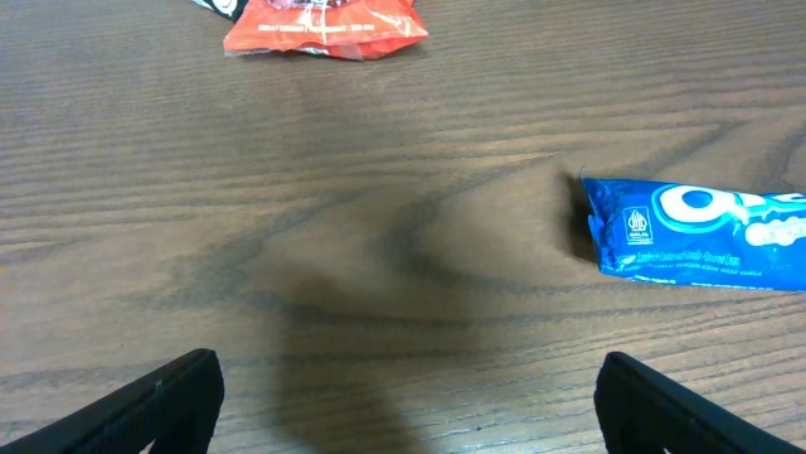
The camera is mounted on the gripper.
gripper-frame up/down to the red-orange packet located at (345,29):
Up 7.1 cm.
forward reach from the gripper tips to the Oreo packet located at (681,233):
7.9 cm.
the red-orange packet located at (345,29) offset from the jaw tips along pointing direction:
17.4 cm.
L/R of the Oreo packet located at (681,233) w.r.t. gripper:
Right.
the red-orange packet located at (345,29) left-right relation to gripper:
Left.
